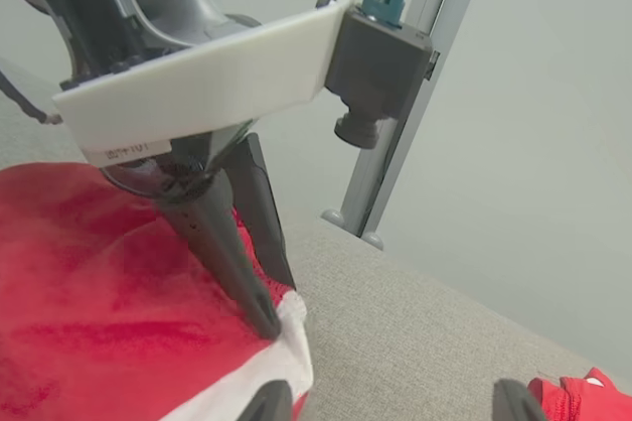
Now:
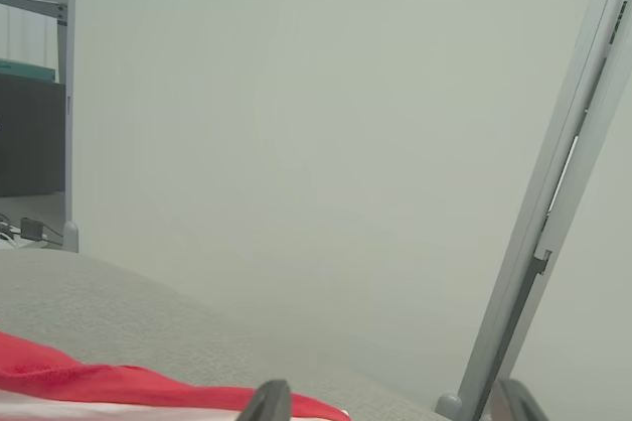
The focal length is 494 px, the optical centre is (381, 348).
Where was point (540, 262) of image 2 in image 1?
[429, 64]
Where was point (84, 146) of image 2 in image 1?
out of view
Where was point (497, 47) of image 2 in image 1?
out of view
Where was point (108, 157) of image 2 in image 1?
out of view
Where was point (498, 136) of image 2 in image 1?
out of view
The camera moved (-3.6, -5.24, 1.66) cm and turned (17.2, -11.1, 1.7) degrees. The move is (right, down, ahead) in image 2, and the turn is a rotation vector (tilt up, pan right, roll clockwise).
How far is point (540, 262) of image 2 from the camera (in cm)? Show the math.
In image 1: (429, 64)
Lens distortion: small
Without the rotation = (429, 64) rotated by (-17.2, 11.1, -1.7) degrees = (512, 228)
Disparity in y = 228 - 262 = -34 px
Pixels from centre = 228 - 348 = -120 px
Depth = (focal length × move down - pixels from centre × move ahead) / disparity = (494 × (-5.24) - (-120) × 1.66) / (-34) = (-2588.56 - (-199.2)) / (-34) = -2389.36 / (-34) = 70.3 cm
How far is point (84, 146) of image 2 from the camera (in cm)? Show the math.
In image 1: out of view, so can't triangulate
Depth by eye ≈ 105.6 cm
